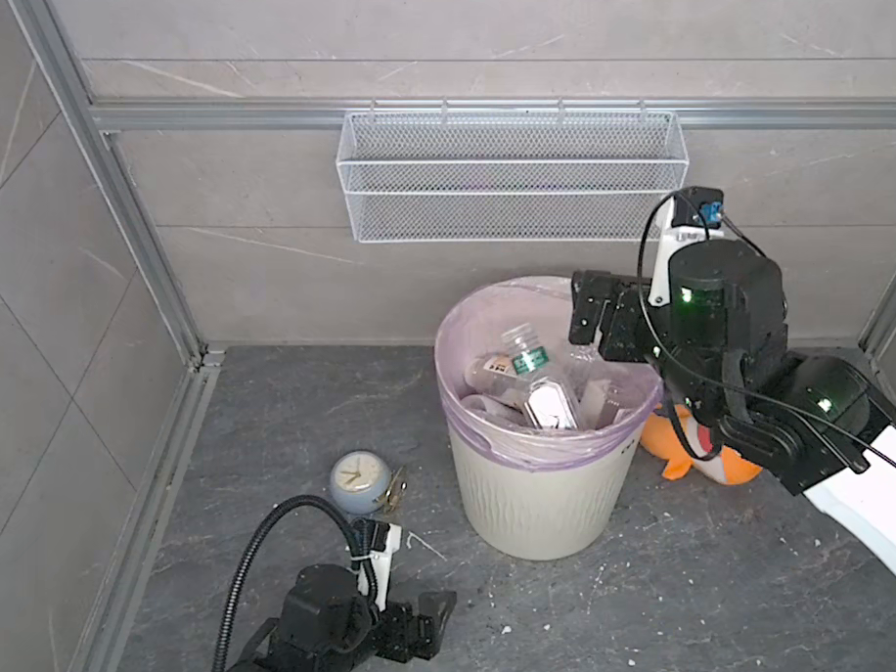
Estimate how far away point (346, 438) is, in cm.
110.5
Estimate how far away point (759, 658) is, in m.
0.890
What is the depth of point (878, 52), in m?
0.886
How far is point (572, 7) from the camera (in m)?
0.835
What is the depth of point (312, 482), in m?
1.049
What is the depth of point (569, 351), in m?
0.904
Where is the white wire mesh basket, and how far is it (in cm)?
(419, 186), 95.2 cm
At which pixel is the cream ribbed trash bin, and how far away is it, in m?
(573, 507), 0.852 m
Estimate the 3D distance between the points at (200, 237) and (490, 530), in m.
0.627
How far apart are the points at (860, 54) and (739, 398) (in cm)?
64.5
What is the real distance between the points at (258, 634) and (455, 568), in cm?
35.5
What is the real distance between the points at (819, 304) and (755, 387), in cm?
83.1
